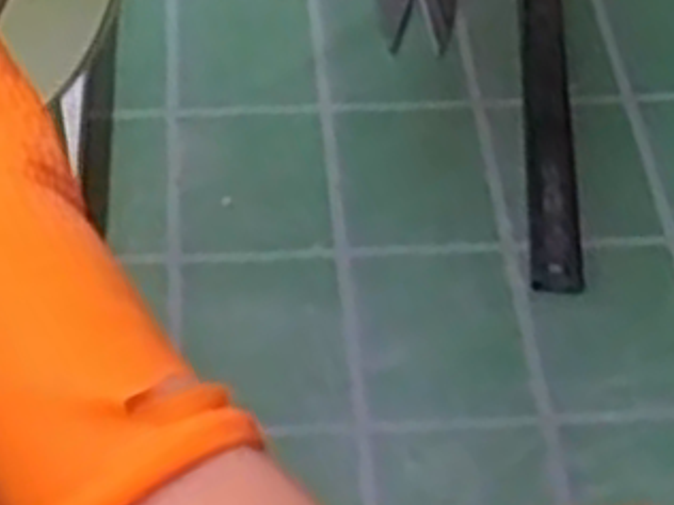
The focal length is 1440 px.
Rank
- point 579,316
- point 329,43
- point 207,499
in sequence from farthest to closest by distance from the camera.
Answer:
point 329,43 > point 579,316 > point 207,499

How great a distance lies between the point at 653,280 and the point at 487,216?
40 mm

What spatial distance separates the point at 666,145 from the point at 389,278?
81 millimetres

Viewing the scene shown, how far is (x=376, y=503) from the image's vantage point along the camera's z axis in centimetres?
28.5

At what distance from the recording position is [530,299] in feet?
1.062

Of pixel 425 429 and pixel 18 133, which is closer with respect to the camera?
pixel 18 133

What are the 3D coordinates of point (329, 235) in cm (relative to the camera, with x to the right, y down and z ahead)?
(-0.2, -0.4, 33.4)

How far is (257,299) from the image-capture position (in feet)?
1.052

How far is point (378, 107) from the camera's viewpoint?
36.3 centimetres

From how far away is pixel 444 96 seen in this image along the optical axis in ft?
1.197

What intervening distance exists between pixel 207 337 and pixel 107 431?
209 millimetres

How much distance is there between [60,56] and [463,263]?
5.93 inches

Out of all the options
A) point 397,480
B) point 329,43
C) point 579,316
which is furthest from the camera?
point 329,43

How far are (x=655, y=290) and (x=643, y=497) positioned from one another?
55 millimetres

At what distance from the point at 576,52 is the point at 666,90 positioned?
0.025 metres

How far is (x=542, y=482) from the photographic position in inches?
11.46

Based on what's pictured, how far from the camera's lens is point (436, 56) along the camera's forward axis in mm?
372

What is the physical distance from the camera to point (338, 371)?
0.308 meters

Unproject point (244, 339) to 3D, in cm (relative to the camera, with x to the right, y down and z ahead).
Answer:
(-2.0, 1.9, 31.3)

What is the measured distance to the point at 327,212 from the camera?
33.9 cm

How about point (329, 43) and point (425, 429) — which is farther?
point (329, 43)

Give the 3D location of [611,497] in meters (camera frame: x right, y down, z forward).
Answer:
(0.054, 0.048, 0.290)

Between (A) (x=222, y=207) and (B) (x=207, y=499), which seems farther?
(A) (x=222, y=207)
